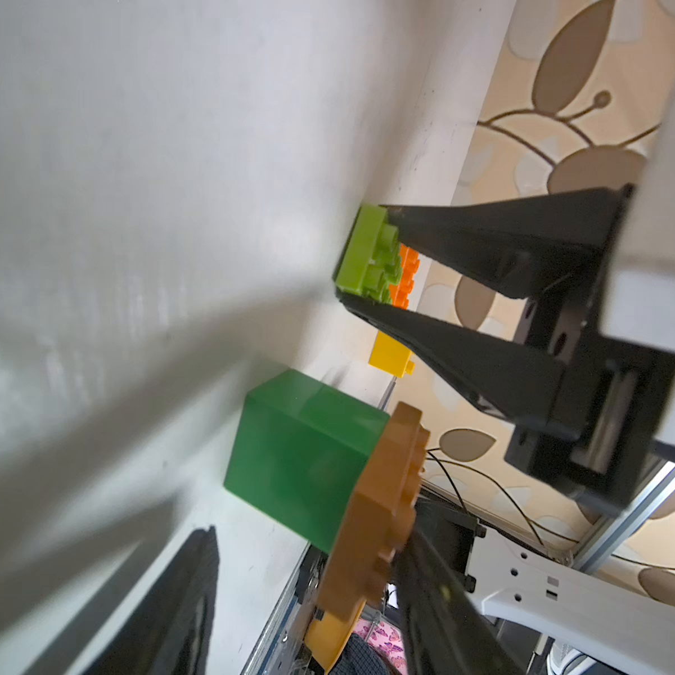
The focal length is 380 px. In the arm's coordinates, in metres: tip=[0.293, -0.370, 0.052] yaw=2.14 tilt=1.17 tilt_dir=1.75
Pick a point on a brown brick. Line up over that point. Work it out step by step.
Brown brick: at (378, 502)
Spot straight below the gripper: (203, 492)
Gap right in the image ~ 0.006 m
Gap up in the image ~ 0.027 m, after correcting for the viewing angle (in raw pixels, the point is below the landing spot)
Image right, in the arm's axes = (cos(yaw), sin(yaw)) = (cos(2.14), sin(2.14)) = (-0.539, 0.842)
Image up, in the arm's axes = (-sin(yaw), cos(yaw)) = (-0.842, -0.539)
Move = gap right * image right + gap up * image up = 0.006 * (-0.539, 0.842) + 0.027 * (-0.842, -0.539) = (-0.026, -0.010) m
Target = tip + move = (0.293, -0.370) + (-0.026, -0.010) = (0.267, -0.380) m
Distance to move = sqrt((-0.026)**2 + (-0.010)**2) = 0.028 m
Lined up already (within 0.02 m)? 0.028 >= 0.02, so no
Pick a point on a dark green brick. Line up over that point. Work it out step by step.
Dark green brick: at (296, 456)
Spot straight below the gripper: (203, 492)
Gap right in the image ~ 0.017 m
Gap up in the image ~ 0.006 m
Image right, in the arm's axes = (cos(yaw), sin(yaw)) = (cos(2.14), sin(2.14)) = (-0.539, 0.842)
Image up, in the arm's axes = (-sin(yaw), cos(yaw)) = (-0.842, -0.539)
Move = gap right * image right + gap up * image up = 0.017 * (-0.539, 0.842) + 0.006 * (-0.842, -0.539) = (-0.014, 0.011) m
Target = tip + move = (0.293, -0.370) + (-0.014, 0.011) = (0.279, -0.359) m
Distance to move = sqrt((-0.014)**2 + 0.011**2) = 0.018 m
Lined up already (within 0.02 m)? 0.018 < 0.02, so yes
